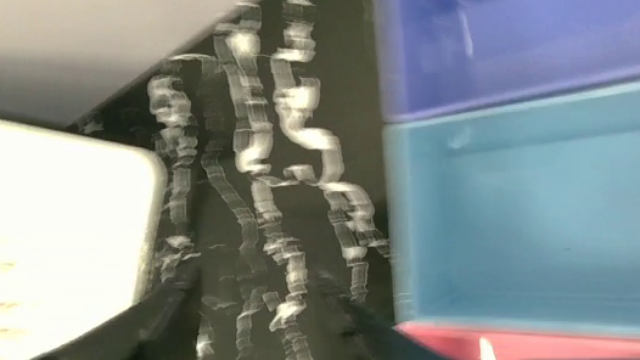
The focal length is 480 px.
(1) Moving the light blue plastic box seen at x=527, y=221 the greatest distance sideways to touch a side border, which border, right or left, would it touch?
Solution: left
(2) The light blue plastic box seen at x=527, y=221 would linger in the frame longest under a pan in which direction, right or left?
Solution: right
(3) If a marble started at the purple-blue plastic box seen at x=515, y=27 and rolled straight toward the right edge of the photo, would it cross the photo's centre line?
Solution: no
(4) Mirror this picture across its horizontal midline: is the purple-blue plastic box seen at x=515, y=27 now right or left of centre?
Solution: right
